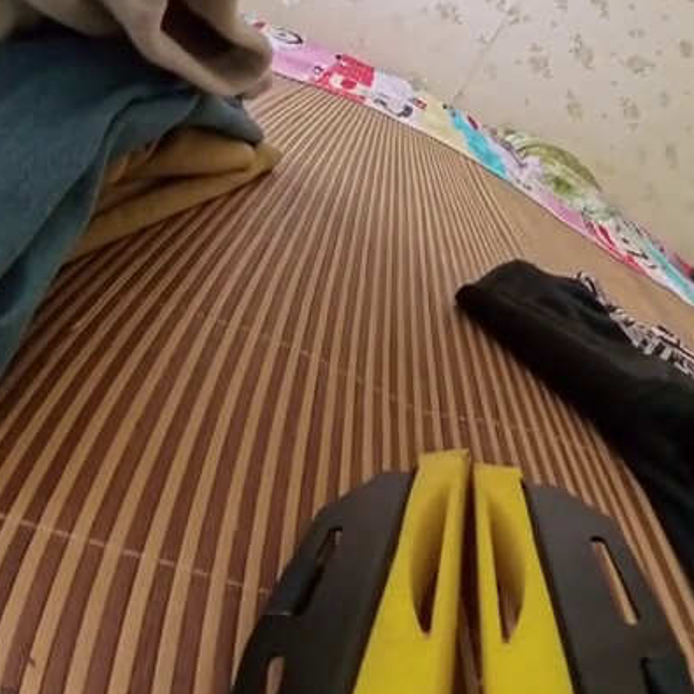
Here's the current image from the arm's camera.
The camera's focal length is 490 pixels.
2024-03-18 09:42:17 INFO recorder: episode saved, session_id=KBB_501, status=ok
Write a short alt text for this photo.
A yellow and black gripper points across a flat surface with clothes lying on either side.
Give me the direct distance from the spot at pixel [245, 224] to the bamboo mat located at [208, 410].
approximately 0.162 m
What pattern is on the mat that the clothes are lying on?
Brown and tan stripes
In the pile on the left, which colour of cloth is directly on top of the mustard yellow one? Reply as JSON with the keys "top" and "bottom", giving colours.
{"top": "blue", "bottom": "mustard yellow"}
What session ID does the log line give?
The session ID is KBB_501.
